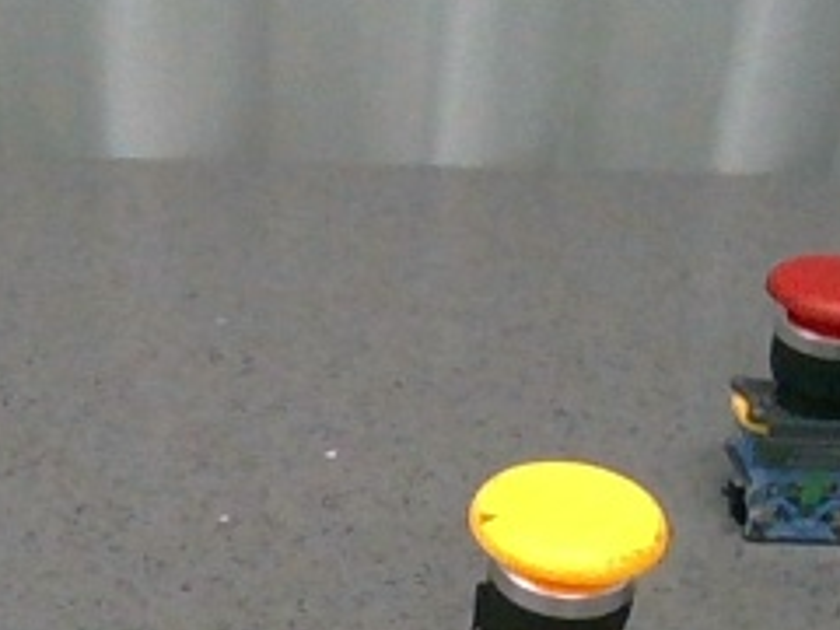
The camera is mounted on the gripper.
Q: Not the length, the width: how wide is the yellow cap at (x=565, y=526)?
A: About 3.8 cm
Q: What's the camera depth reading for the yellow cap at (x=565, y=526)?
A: About 27.5 cm
